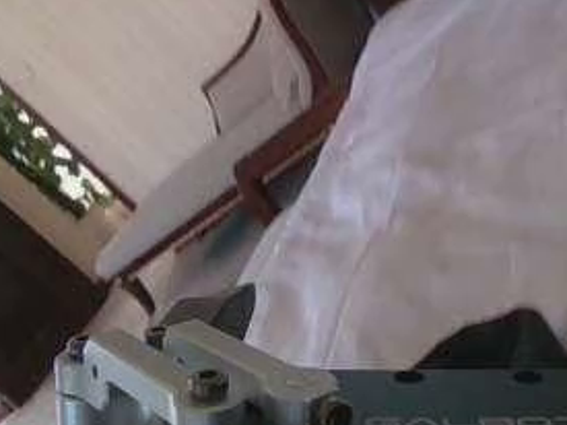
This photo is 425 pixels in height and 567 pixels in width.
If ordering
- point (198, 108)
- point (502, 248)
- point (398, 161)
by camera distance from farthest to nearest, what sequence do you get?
point (198, 108) > point (398, 161) > point (502, 248)

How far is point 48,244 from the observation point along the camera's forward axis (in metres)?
5.34

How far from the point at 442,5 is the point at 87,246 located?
14.557 ft

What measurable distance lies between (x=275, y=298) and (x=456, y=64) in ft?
1.26

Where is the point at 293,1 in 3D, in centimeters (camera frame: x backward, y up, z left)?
(-311.3, 82.4, -3.8)

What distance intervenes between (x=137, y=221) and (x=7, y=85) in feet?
3.90

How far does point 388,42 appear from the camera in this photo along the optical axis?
1.49 m

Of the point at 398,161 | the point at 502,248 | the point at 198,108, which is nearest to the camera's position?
the point at 502,248

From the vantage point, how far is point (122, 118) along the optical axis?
14.820 feet

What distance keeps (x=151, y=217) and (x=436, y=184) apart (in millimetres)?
3249

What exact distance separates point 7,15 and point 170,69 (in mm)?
900

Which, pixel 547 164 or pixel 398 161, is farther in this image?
pixel 398 161

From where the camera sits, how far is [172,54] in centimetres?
419.3

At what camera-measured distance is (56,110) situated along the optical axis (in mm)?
4613

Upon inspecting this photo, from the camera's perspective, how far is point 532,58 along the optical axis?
33.23 inches

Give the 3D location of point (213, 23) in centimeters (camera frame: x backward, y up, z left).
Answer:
(-401.9, 93.7, 34.5)

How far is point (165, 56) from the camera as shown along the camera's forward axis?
4213 mm

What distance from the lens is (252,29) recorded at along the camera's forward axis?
12.997 feet

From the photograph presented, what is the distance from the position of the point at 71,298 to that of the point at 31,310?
247mm

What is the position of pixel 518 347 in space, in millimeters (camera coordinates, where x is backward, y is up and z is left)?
(-444, -75, -130)

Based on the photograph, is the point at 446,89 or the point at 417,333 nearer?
the point at 417,333

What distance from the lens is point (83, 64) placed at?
4.39 metres
